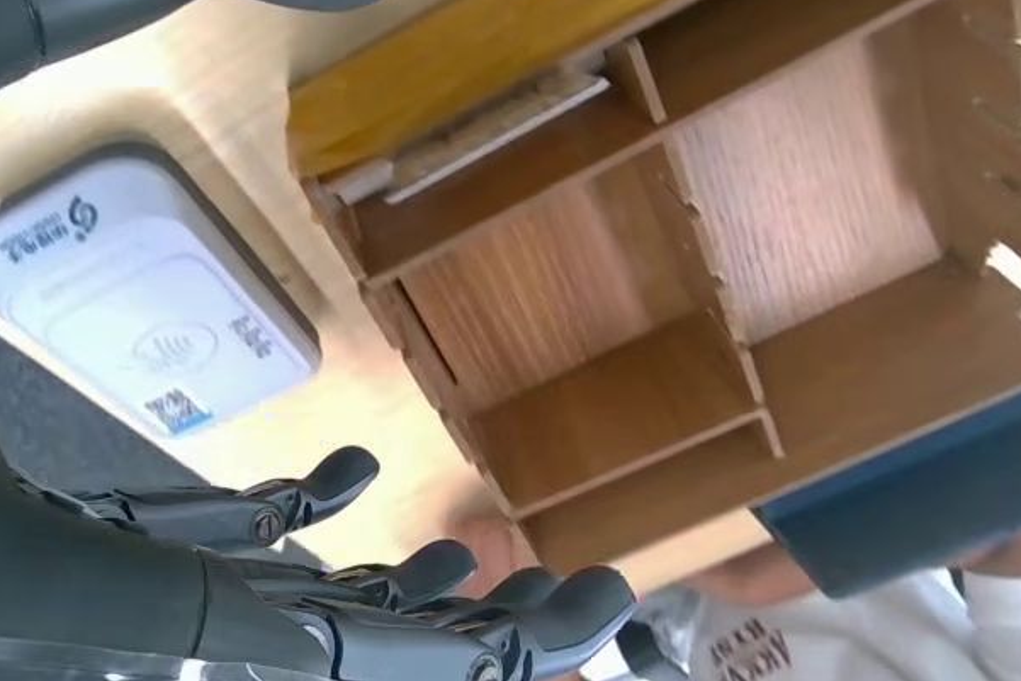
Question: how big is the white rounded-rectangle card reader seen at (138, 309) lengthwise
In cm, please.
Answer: Roughly 12.8 cm.

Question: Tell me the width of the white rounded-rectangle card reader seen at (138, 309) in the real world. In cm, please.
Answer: I'd say 9.1 cm.

